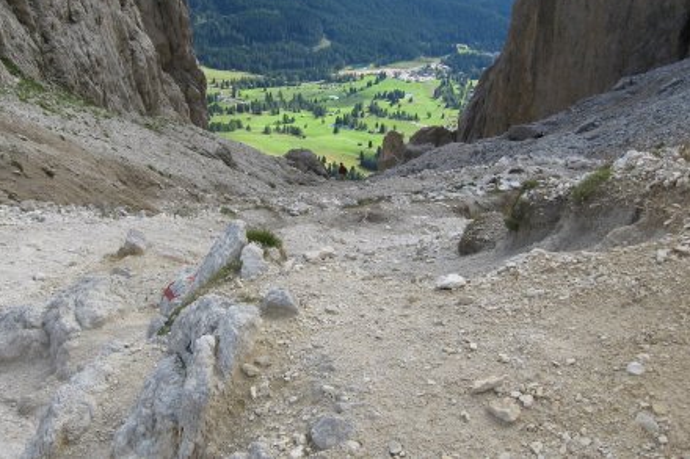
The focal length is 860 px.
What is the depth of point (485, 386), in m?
8.867
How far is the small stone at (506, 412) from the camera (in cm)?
851.6
